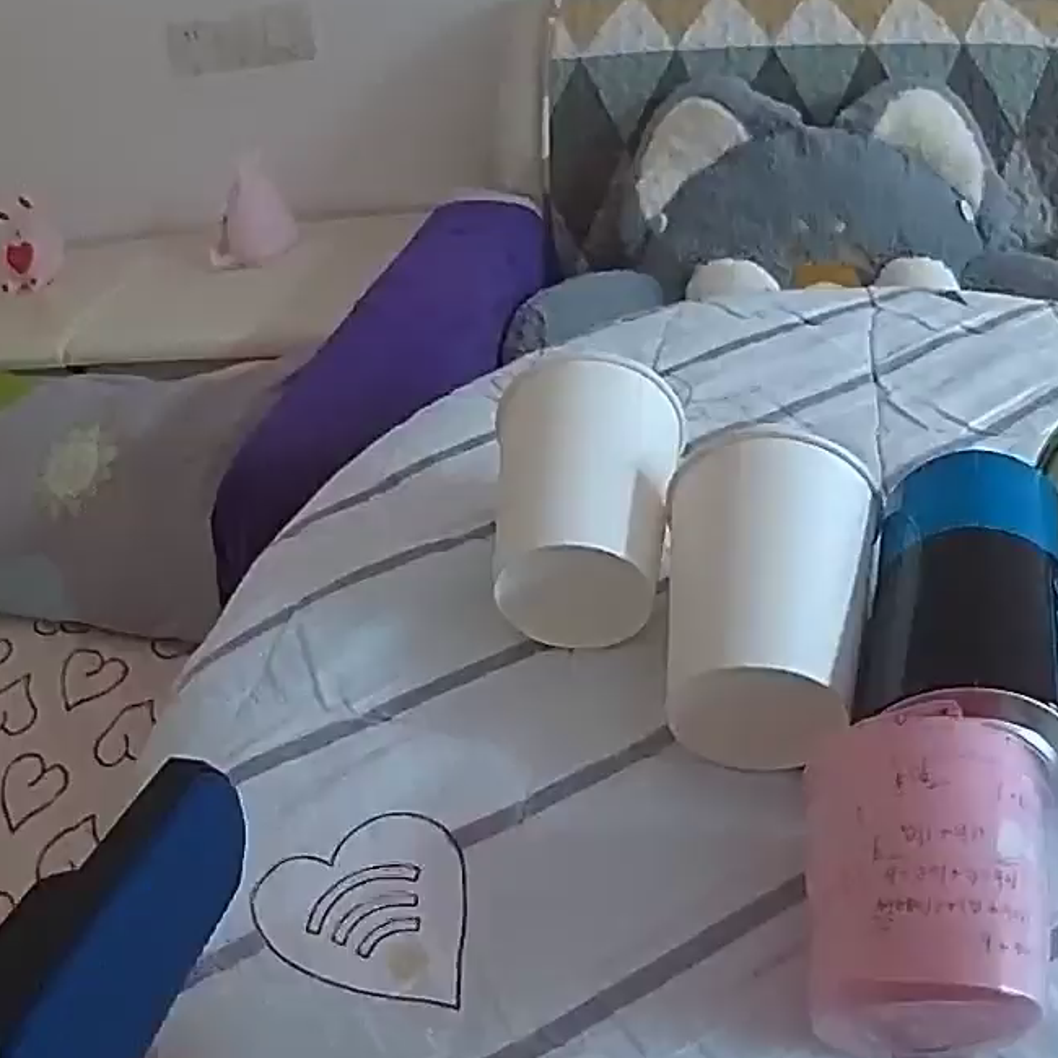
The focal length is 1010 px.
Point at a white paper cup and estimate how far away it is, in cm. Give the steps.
Location: (586, 424)
Endpoints: (585, 649), (591, 356)
Apparent size = √((591 - 585)² + (649 - 356)²) = 293 px
Real size ≈ 10.3 cm
Depth = focal length · real size / apparent size = 1010 · 10.3 / 293 = 35.5 cm
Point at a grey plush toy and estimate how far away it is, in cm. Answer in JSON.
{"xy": [739, 196], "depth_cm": 98.0}
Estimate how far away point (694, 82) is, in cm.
103.5
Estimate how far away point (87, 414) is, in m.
1.040
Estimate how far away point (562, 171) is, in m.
1.113
